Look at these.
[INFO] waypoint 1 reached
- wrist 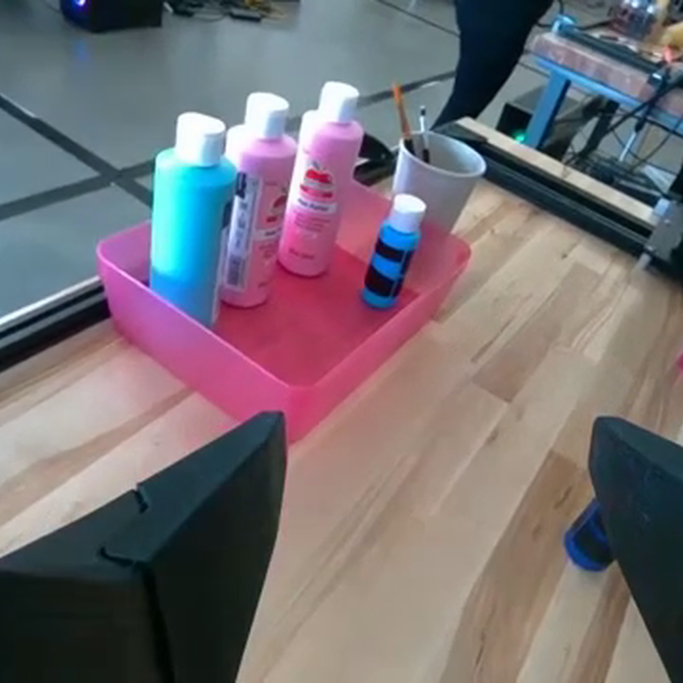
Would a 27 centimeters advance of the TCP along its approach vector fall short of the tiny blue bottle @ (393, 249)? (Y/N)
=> Y
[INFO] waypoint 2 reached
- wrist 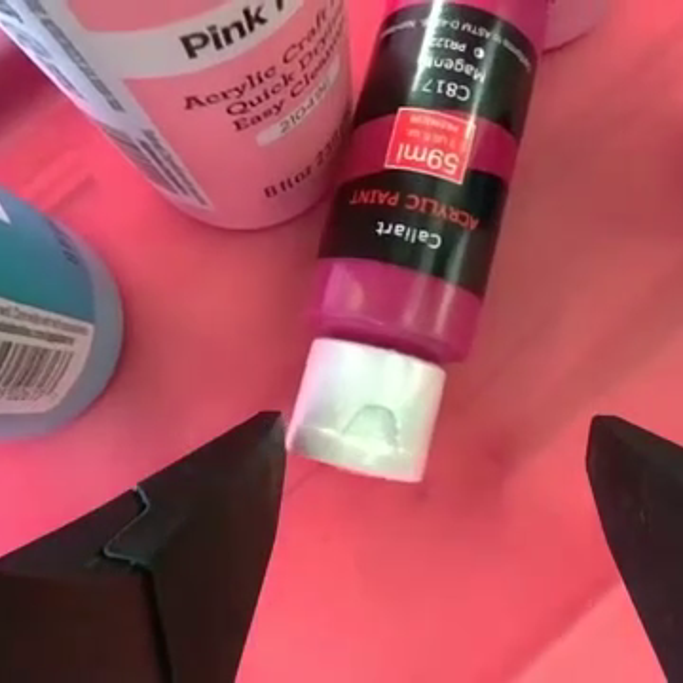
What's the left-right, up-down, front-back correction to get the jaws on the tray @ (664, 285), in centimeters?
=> right by 5.4, then up by 2.1, then forward by 4.0
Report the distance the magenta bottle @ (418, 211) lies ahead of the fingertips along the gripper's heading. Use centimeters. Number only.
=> 1.2
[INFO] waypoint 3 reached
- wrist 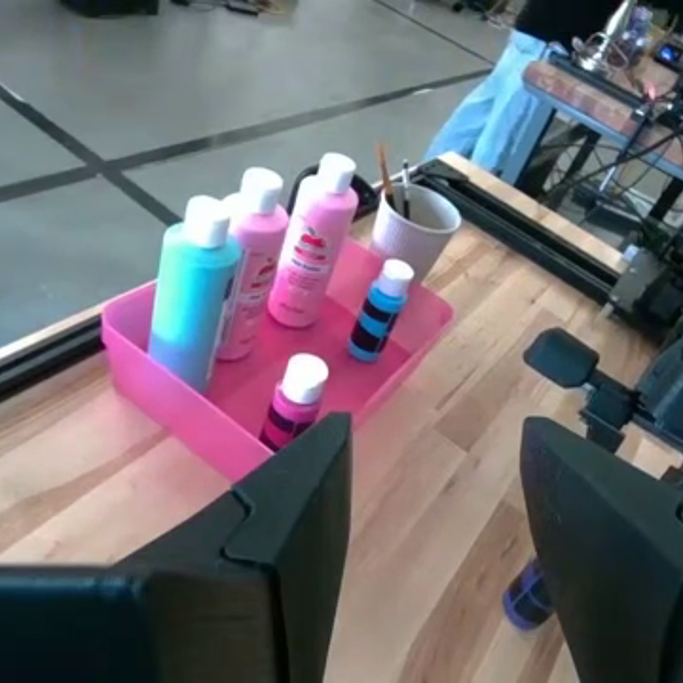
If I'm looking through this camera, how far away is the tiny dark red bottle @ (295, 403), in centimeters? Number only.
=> 40.2
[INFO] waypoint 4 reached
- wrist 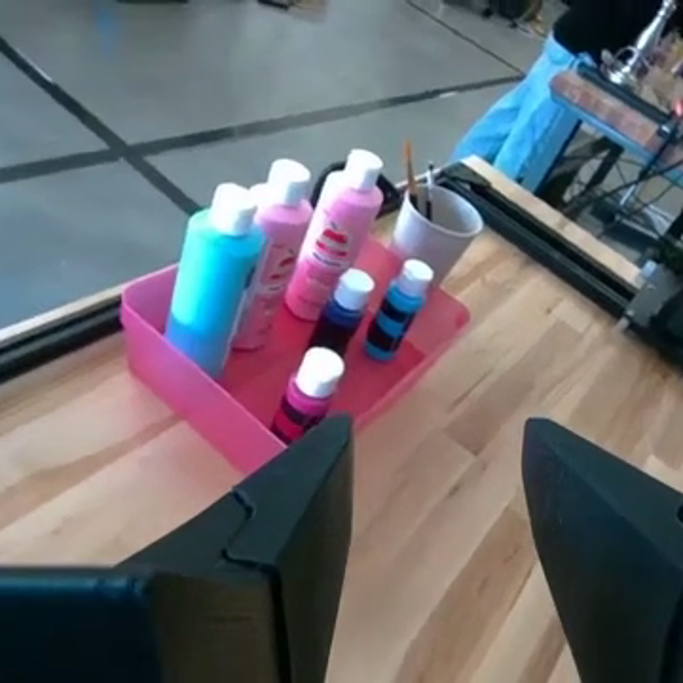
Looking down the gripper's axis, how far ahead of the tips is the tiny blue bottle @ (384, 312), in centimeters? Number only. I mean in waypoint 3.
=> 41.7
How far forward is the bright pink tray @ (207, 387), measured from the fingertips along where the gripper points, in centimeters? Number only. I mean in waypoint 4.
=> 27.7
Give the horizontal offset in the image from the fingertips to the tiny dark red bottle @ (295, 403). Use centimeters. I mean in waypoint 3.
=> left by 6.9
